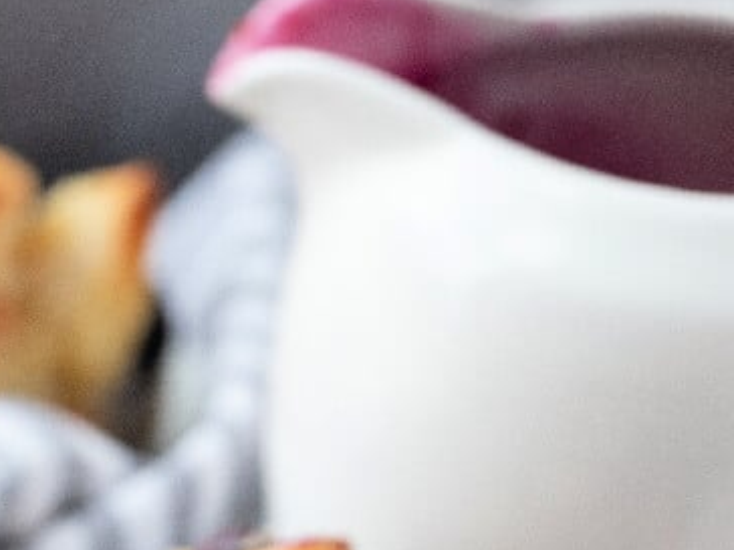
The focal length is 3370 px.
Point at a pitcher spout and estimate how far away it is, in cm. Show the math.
Pixel: (343, 61)
Edge pixels: (208, 93), (491, 27)
Size in the image = sqrt((491 - 208)^2 + (93 - 27)^2) = 291 px
True size: about 3.5 cm
Depth = focal length * true size / size in the image = 3370 * 3.5 / 291 = 40.5 cm
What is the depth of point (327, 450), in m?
0.40
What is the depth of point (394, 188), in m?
0.40
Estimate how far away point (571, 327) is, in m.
0.38
